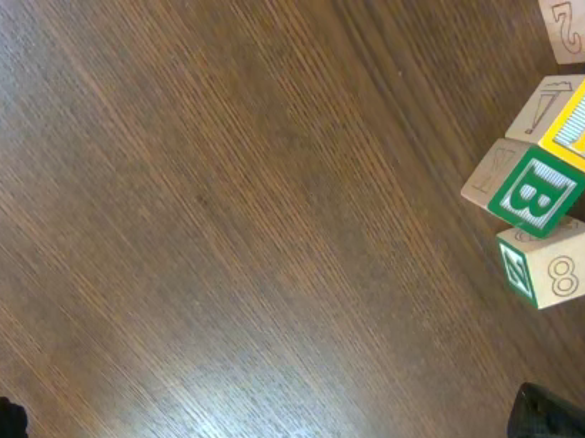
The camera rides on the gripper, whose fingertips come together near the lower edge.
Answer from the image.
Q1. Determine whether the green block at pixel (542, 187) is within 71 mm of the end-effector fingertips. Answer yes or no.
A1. No

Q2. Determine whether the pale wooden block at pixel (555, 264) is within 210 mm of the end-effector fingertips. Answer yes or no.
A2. Yes

